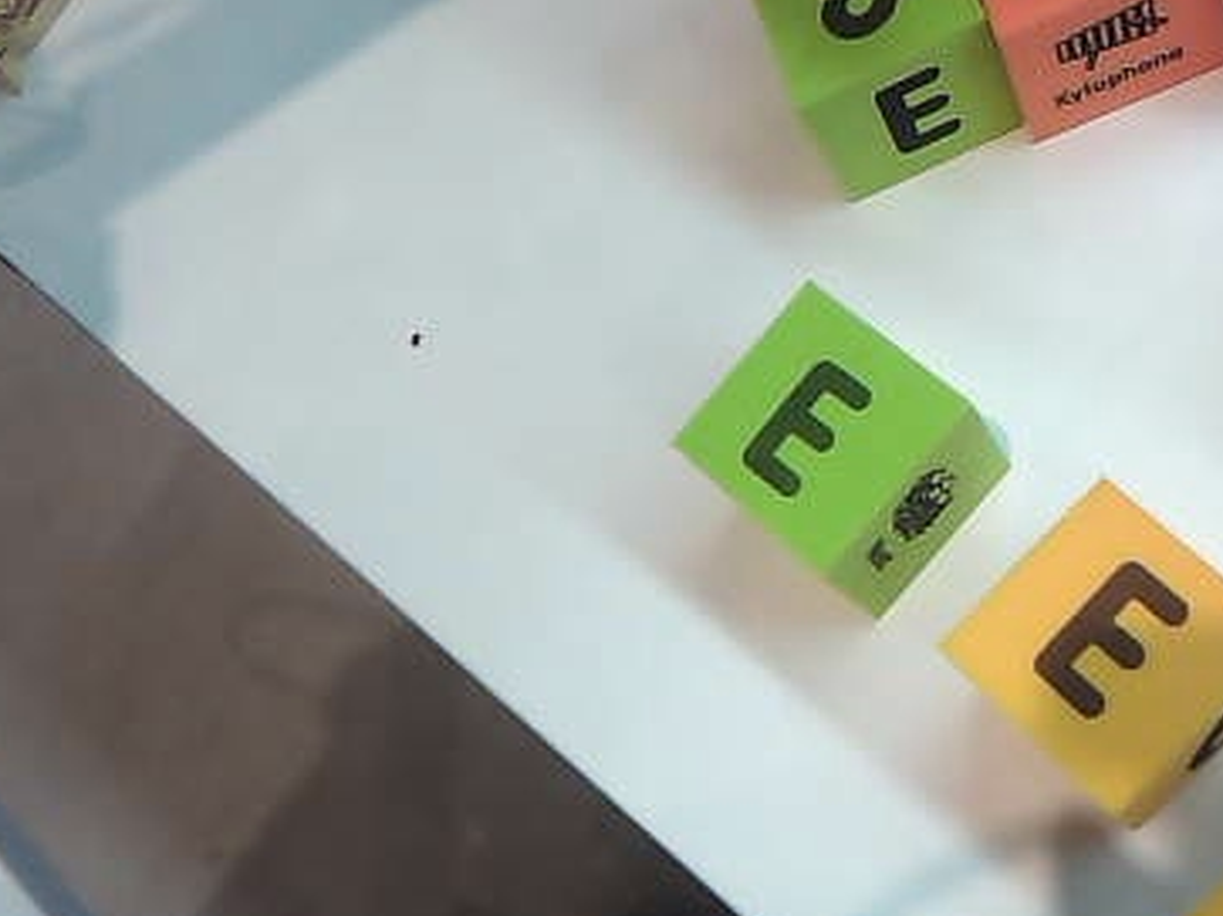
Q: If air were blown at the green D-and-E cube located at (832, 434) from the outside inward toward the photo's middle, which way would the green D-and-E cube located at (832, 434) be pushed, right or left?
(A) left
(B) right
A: (A)
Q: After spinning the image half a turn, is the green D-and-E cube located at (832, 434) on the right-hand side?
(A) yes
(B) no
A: (B)
